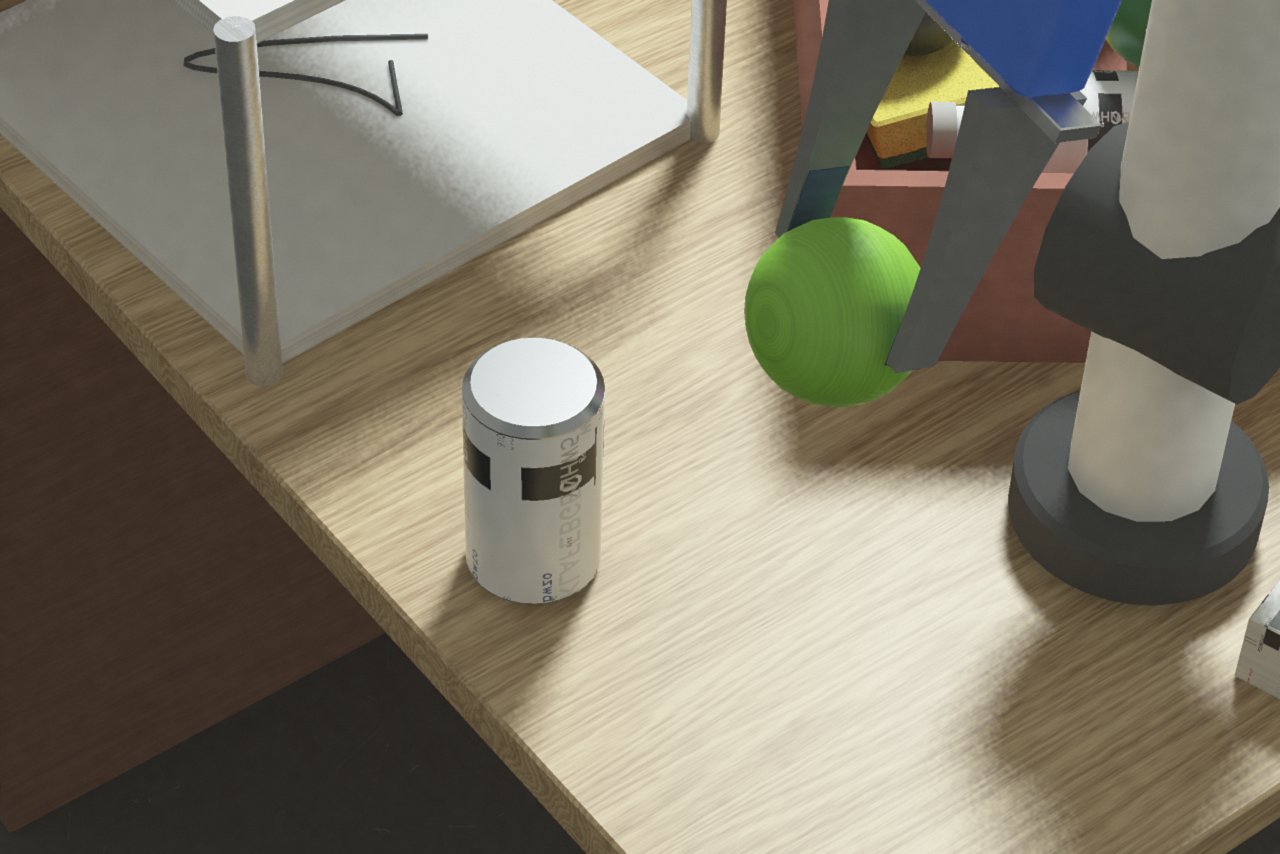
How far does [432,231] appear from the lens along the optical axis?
1.637 metres

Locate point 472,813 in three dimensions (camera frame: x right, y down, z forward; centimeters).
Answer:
(-12.8, 29.5, 232.8)

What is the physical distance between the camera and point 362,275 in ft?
5.287

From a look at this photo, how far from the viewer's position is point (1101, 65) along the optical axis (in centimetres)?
177.0

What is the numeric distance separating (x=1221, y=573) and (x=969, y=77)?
34.7 centimetres

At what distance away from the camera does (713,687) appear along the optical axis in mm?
1438

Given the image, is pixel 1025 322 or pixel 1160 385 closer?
pixel 1160 385

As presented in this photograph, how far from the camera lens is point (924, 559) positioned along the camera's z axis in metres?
1.499

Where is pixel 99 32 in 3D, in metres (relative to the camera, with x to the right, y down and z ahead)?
(-0.310, -0.226, 1.750)

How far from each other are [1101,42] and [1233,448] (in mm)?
562

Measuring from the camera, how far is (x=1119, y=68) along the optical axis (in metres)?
1.769

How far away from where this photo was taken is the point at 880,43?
1.065m

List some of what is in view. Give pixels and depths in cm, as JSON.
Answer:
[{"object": "can", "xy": [533, 469], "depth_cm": 140.0}]

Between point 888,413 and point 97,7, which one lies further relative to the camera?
point 97,7

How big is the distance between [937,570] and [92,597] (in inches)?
35.00

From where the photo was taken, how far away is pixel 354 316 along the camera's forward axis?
5.259 feet

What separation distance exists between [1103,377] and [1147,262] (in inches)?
3.34

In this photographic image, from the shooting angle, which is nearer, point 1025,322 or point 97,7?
point 1025,322
